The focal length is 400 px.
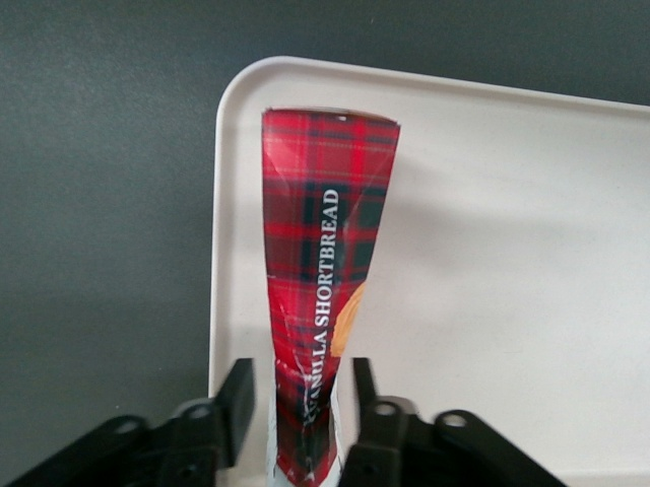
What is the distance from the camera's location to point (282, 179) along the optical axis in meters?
0.108

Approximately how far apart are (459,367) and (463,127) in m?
0.154

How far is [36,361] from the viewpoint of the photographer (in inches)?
8.76

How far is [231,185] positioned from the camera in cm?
21.4

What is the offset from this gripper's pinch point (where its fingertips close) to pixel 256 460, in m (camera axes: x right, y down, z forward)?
(-0.034, 0.085, 0.091)

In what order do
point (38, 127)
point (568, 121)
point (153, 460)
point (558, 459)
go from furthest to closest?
point (558, 459), point (568, 121), point (38, 127), point (153, 460)

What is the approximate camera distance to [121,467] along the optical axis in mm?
100

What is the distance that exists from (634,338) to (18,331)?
0.393 metres

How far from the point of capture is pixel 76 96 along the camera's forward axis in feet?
0.639

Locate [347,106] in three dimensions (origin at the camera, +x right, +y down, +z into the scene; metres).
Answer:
(0.011, -0.078, 0.214)

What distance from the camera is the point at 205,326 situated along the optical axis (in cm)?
23.2

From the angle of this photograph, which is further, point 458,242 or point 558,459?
point 558,459

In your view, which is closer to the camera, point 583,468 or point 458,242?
point 458,242

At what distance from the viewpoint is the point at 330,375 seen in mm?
128

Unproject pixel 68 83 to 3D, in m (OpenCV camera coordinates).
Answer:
(-0.128, -0.082, 0.193)

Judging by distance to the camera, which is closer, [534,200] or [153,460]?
[153,460]

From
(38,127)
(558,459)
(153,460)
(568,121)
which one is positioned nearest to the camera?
(153,460)

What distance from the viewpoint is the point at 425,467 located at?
0.339ft

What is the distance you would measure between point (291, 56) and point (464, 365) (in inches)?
8.57

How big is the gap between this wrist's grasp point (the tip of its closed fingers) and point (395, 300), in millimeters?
99

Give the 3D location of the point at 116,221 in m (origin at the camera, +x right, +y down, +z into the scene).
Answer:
(-0.114, -0.015, 0.211)

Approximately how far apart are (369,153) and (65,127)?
0.173 meters

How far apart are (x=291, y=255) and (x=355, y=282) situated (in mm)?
21

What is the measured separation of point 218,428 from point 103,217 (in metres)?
0.151

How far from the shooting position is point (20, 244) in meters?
0.207

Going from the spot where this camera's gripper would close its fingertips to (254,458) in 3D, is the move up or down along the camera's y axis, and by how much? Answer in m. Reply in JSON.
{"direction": "down", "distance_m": 0.084}

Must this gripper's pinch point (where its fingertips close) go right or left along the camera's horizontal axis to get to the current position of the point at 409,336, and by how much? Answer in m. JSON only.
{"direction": "right", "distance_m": 0.064}
